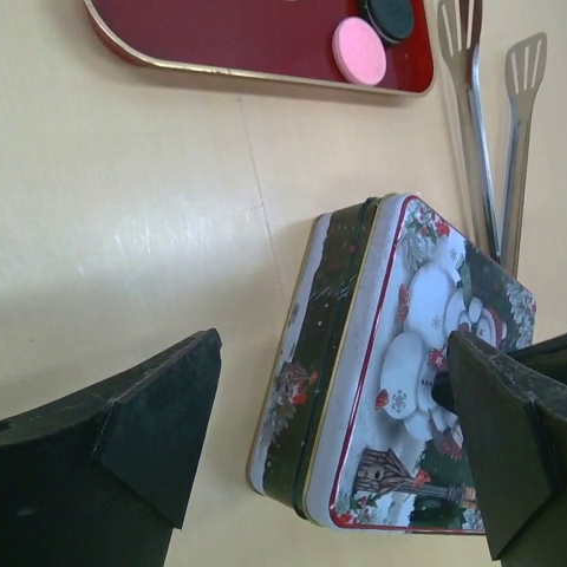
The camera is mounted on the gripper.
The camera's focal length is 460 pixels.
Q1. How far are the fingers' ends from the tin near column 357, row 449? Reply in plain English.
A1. About 3.2 inches from the tin near column 357, row 449.

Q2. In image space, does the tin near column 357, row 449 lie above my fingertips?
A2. No.

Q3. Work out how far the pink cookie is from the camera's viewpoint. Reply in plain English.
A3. The camera is 11.9 inches from the pink cookie.

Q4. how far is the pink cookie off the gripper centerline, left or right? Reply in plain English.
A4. Probably 0.4 inches to the right.

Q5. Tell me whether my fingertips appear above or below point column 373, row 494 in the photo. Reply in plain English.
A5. In the photo, the fingertips are above point column 373, row 494.

